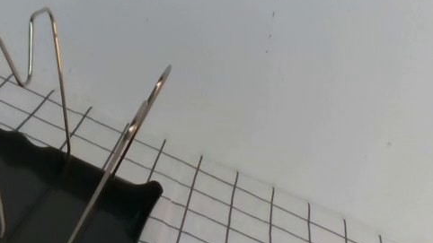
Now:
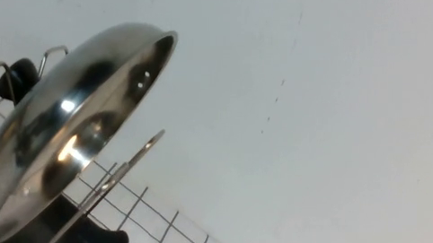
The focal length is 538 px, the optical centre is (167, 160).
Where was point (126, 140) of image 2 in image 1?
[132, 98]
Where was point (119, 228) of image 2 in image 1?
[148, 181]
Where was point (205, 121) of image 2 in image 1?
[205, 56]
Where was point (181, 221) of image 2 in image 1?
[207, 165]
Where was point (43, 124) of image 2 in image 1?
moved
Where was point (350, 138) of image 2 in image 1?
[357, 32]
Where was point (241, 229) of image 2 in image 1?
[269, 158]
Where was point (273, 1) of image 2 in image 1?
out of view
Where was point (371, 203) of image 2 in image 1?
[394, 94]
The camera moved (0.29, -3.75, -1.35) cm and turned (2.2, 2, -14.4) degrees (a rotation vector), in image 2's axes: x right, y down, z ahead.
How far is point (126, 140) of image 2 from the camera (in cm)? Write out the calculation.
Same point in image 1: (132, 98)
Lens distortion: small
Without the rotation = (132, 98) rotated by (-2.2, -2, 14.4) degrees = (127, 109)
Shift in y = 109 - 140 = -31 px
Pixels from centre = 109 - 160 = -51 px
Depth = (focal length * move down - pixels from centre * move ahead) / shift = (538 * (-3.75) - (-51) * (-1.35)) / (-31) = (-2017.5 - 68.85) / (-31) = -2086.35 / (-31) = 67.3 cm
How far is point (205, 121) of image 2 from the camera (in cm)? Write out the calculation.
Same point in image 1: (205, 56)
Lens distortion: small
Without the rotation = (205, 56) rotated by (-2.2, -2, 14.4) degrees = (208, 88)
Shift in y = 88 - 121 = -33 px
Pixels from centre = 88 - 160 = -72 px
Depth = (focal length * move down - pixels from centre * move ahead) / shift = (538 * (-3.75) - (-72) * (-1.35)) / (-33) = (-2017.5 - 97.2) / (-33) = -2114.7 / (-33) = 64.1 cm
